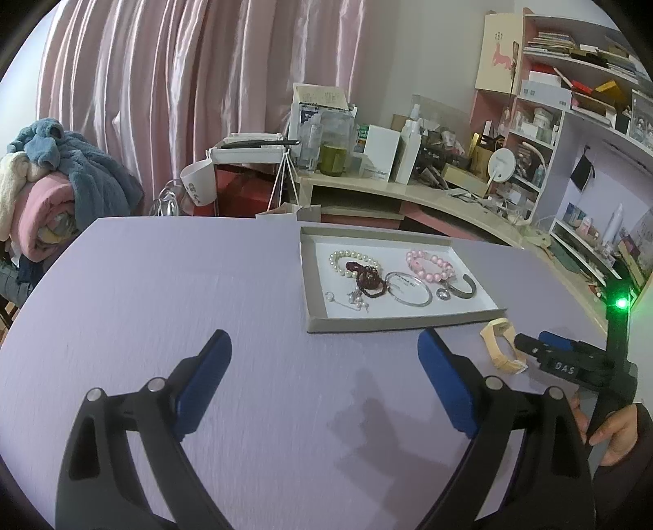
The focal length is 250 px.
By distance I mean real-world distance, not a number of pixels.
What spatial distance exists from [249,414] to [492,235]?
93.4cm

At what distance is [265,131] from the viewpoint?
906mm

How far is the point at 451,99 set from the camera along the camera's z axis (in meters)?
0.952

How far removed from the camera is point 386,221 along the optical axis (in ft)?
2.812

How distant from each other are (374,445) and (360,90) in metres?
1.182

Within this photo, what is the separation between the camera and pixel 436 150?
98.0 cm

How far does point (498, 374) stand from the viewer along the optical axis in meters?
0.240

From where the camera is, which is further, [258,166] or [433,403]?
[258,166]

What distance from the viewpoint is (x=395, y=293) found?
13.31 inches

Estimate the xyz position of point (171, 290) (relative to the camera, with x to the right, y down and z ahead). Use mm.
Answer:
(-197, 30, 277)

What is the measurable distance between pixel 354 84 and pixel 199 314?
1002mm

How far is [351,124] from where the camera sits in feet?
2.407

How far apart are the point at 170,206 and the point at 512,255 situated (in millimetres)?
1038

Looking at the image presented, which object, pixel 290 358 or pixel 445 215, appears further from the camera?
pixel 445 215

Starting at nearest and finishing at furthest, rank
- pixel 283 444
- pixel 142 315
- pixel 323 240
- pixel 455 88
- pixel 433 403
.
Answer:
pixel 283 444
pixel 433 403
pixel 142 315
pixel 323 240
pixel 455 88

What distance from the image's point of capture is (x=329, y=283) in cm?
33.4

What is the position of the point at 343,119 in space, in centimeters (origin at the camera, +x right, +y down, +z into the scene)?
(5.7, -47.9, 71.7)

